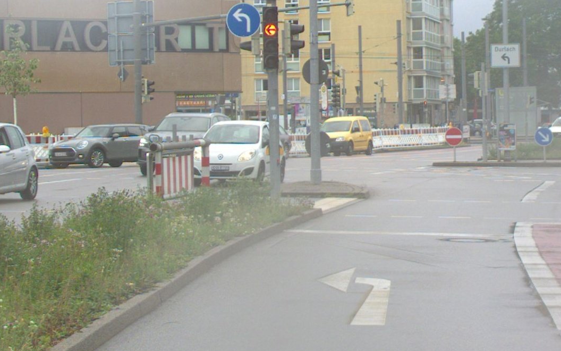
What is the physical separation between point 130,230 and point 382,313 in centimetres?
299

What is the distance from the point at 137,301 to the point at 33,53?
58.5 metres

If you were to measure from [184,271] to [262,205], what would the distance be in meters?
8.96

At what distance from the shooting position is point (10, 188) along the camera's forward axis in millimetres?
32493

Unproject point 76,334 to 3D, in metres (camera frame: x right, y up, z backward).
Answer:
(-1.31, -1.01, -11.70)

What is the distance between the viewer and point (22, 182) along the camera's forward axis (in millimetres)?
32857

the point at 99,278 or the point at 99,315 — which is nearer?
the point at 99,315

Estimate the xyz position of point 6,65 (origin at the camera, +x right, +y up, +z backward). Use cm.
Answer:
(-1178, 469, -7843)

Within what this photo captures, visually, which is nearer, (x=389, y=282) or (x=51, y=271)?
(x=51, y=271)

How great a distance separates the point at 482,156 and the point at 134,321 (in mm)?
46993

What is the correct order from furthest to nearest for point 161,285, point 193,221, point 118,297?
point 193,221 → point 161,285 → point 118,297

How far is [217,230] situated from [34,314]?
7399 millimetres

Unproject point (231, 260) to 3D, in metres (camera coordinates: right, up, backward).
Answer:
(-0.49, -0.84, -18.25)

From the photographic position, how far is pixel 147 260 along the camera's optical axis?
1648cm

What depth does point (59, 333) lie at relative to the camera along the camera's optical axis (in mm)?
11093

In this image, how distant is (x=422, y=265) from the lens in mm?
18628

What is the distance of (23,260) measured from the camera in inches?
558

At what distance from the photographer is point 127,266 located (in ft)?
50.1

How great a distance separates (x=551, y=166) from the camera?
2303 inches

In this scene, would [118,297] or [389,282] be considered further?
[389,282]

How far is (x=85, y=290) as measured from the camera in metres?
13.3

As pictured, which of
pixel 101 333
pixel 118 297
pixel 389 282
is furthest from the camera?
pixel 389 282

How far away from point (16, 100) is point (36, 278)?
6673 centimetres
